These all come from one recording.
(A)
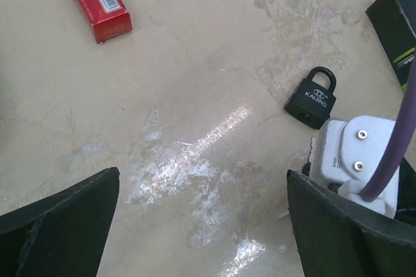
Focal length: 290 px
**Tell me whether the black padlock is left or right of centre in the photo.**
Right

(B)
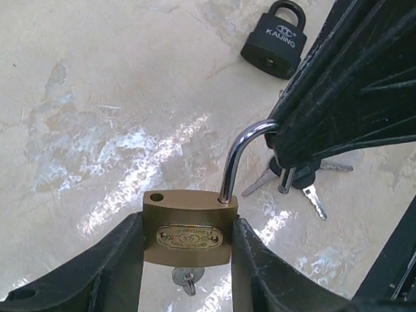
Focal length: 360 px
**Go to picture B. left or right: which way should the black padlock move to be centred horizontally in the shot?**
Left

